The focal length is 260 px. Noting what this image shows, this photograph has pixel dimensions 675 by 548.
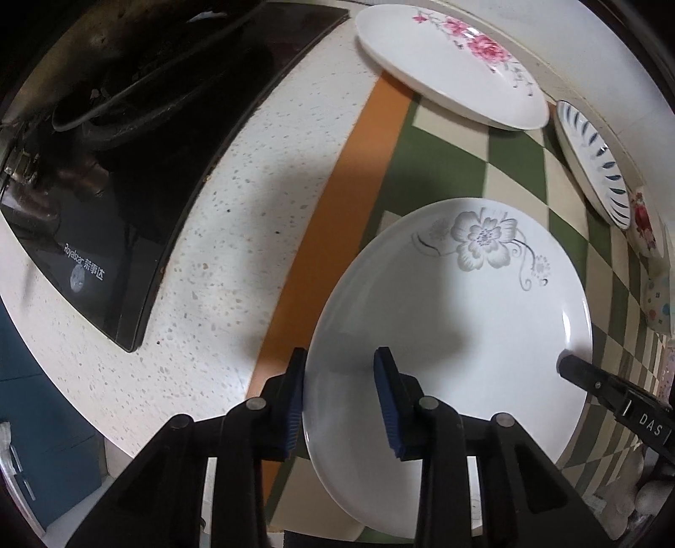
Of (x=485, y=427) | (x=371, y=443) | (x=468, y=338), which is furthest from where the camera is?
(x=468, y=338)

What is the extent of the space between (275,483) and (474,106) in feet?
1.044

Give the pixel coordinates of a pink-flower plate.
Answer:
(451, 63)

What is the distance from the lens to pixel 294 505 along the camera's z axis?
0.395ft

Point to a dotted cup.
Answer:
(658, 299)

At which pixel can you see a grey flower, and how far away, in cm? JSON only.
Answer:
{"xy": [484, 240], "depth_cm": 13.9}

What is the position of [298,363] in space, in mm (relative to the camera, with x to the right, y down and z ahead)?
(-17, 33, 105)

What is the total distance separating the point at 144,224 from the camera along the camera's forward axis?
12.5cm

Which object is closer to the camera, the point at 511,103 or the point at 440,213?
the point at 440,213

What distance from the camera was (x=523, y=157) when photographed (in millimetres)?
165

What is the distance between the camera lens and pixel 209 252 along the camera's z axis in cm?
12.9

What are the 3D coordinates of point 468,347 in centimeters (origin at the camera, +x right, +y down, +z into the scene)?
(8.2, 3.9, 14.6)

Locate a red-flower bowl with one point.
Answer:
(643, 223)

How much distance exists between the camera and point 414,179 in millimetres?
149

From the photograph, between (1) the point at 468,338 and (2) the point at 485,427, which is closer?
(2) the point at 485,427

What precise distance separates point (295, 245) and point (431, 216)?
7.3 cm

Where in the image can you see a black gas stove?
[126, 168]

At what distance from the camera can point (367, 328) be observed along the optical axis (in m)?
0.123

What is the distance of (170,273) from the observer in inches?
4.93

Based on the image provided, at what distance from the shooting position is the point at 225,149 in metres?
0.137

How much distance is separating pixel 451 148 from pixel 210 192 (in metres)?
0.164

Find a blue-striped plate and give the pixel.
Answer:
(591,165)

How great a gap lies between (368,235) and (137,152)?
180 mm
